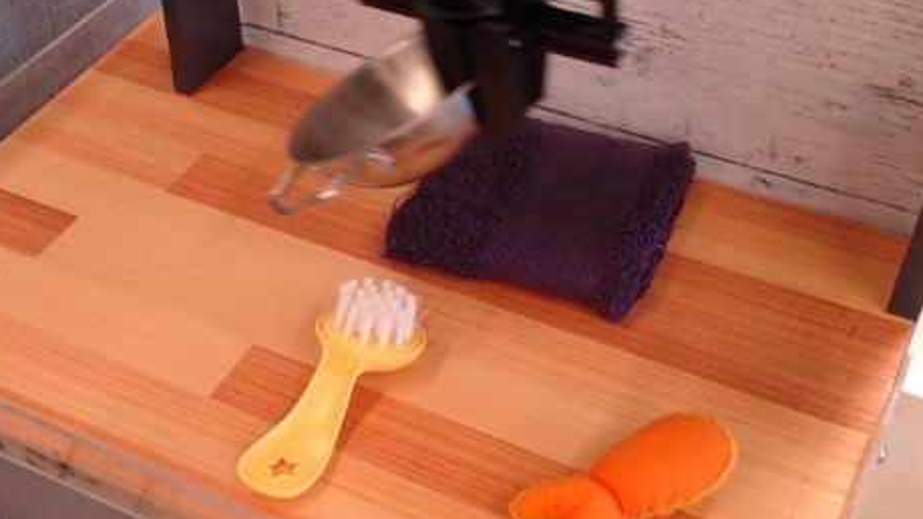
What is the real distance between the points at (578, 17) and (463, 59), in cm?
4.6
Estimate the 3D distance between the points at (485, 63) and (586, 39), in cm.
3.7
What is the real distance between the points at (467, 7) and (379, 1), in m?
0.038
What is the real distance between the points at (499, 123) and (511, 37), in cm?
4.1
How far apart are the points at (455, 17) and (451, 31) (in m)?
0.005
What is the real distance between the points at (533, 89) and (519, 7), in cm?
4.9
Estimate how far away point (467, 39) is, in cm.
41.7
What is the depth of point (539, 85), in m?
0.434
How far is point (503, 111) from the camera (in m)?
0.420
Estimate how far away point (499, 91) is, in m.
0.412
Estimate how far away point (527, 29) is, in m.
0.397
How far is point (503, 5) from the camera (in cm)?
39.4
